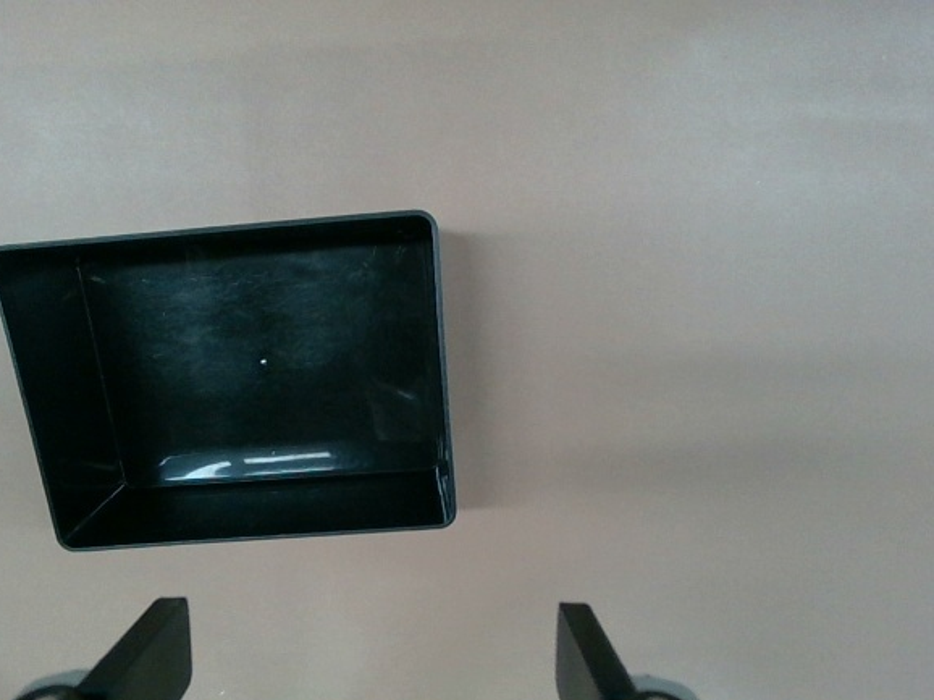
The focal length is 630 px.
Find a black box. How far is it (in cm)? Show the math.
Pixel: (63, 403)
Edges: (23, 399), (443, 368)
Span in the image = sqrt((443 - 23)^2 + (399 - 368)^2) = 421 px
Actual span ≈ 32.8 cm
Distance = focal length * actual span / span in the image = 630 * 32.8 / 421 = 49.1 cm
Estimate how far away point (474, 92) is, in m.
0.498
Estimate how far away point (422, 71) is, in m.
0.495
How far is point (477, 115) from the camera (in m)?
0.502
